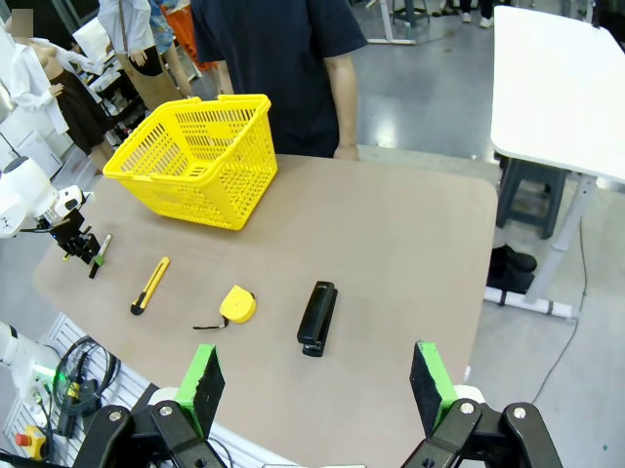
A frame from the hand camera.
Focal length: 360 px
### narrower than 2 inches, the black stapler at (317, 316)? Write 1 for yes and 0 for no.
1

